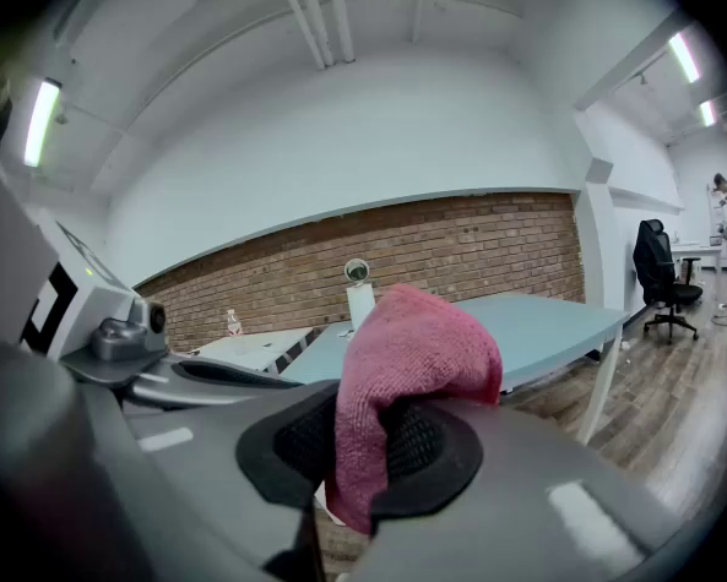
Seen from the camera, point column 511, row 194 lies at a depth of 40.1 in.
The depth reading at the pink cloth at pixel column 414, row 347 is 3.2 in.
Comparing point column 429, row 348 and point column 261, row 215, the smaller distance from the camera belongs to point column 429, row 348.
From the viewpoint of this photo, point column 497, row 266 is 42.2 in away.
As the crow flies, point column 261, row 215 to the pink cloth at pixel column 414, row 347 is 50.8 in.
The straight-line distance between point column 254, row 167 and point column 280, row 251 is 25.1 in.
